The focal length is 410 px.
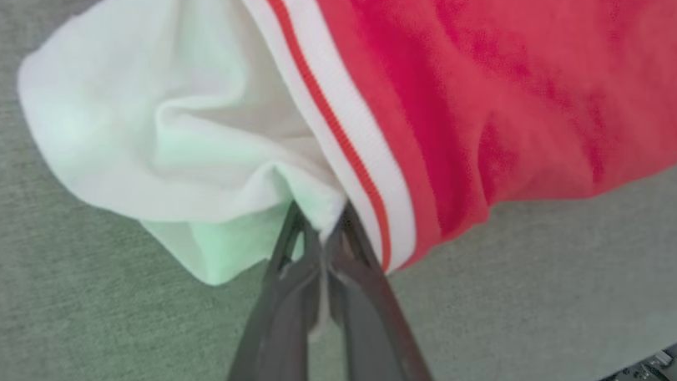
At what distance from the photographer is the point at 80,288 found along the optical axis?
11.8 centimetres

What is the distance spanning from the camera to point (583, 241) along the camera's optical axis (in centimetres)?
17.5

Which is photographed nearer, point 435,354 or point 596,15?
point 596,15

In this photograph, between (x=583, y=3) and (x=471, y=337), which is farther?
(x=471, y=337)

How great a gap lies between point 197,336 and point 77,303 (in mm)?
36

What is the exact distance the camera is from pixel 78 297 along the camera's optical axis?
11.9 cm

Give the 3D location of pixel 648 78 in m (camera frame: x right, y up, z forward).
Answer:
(0.112, 0.040, 0.147)

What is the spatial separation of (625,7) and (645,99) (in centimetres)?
3.4

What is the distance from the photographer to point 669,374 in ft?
1.464

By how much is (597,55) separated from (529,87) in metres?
0.031

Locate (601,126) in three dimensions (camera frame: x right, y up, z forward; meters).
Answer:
(0.090, 0.022, 0.142)

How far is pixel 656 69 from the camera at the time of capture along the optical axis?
0.483 feet

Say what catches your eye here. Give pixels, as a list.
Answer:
- white sleeve (159, 129)

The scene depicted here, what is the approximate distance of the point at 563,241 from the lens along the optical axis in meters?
0.174

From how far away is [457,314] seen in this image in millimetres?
168

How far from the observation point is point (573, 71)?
13.9cm

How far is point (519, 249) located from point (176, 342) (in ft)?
0.429
